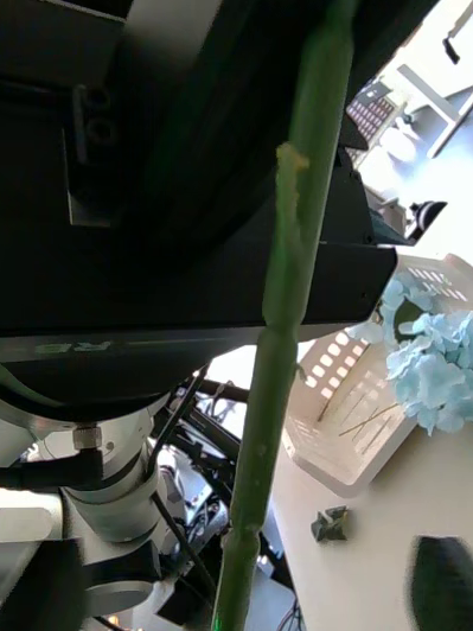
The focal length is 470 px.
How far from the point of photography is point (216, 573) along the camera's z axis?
2.326m

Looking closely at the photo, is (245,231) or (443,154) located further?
(443,154)

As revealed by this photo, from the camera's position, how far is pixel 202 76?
2.47 inches

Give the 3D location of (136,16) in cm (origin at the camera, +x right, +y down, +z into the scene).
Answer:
(-1.6, -4.7, 7.3)

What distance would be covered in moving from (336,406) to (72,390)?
0.791 meters

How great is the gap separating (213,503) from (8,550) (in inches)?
90.27

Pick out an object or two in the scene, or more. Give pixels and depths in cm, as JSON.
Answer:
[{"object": "blue flowers", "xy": [443, 369], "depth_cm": 54.5}]

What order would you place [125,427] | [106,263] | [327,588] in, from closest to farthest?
1. [106,263]
2. [125,427]
3. [327,588]

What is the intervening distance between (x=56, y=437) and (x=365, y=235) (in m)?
0.251

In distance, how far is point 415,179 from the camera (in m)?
3.237

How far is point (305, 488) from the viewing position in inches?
32.01

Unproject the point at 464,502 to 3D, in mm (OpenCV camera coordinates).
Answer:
(259, 213, 522)

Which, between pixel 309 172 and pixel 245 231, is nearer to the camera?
pixel 309 172

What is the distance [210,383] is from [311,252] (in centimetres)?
123.1

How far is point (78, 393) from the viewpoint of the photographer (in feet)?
0.399

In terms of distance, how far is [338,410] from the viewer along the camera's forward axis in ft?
2.779

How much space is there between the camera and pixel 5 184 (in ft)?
0.254

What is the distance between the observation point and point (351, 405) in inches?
32.36
